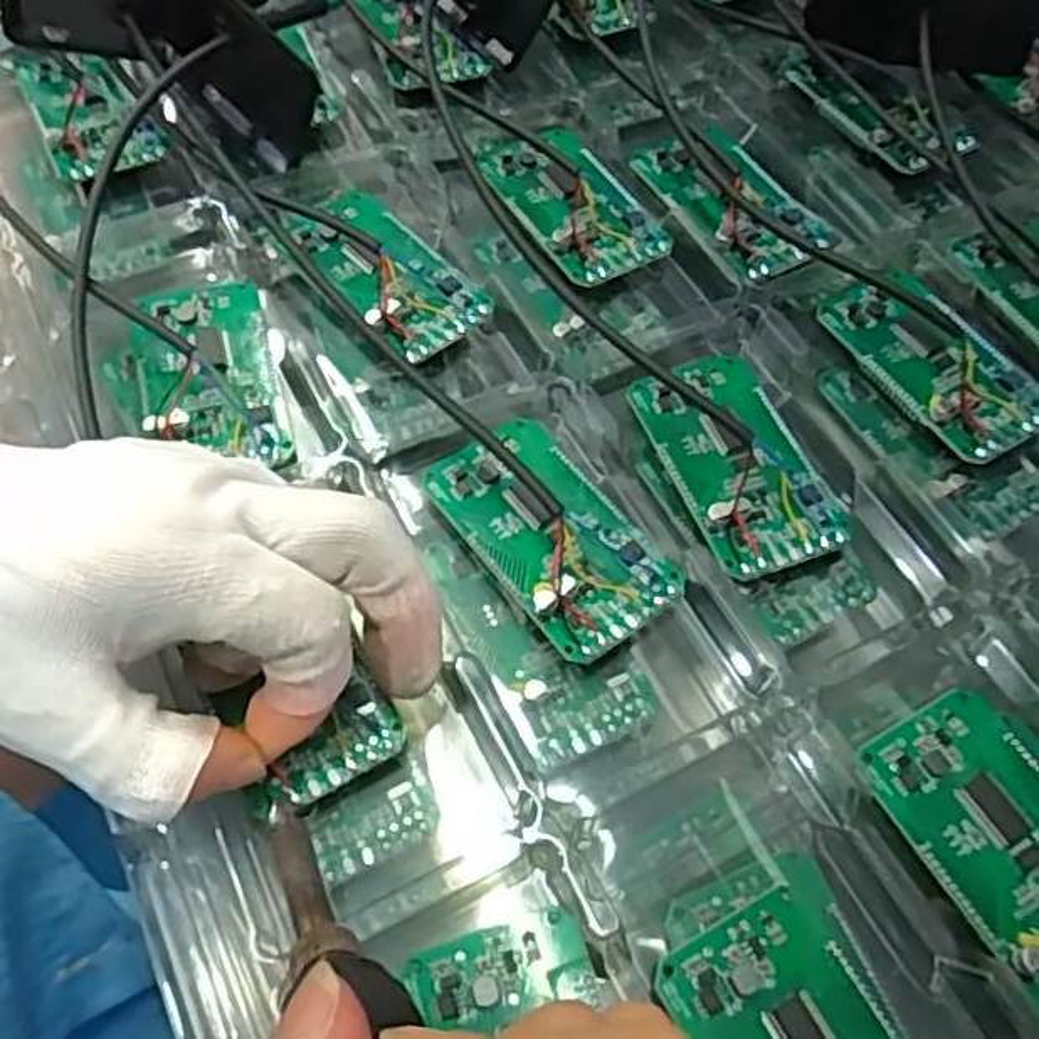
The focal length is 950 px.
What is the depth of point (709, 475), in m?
0.274
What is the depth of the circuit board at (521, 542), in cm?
26.4
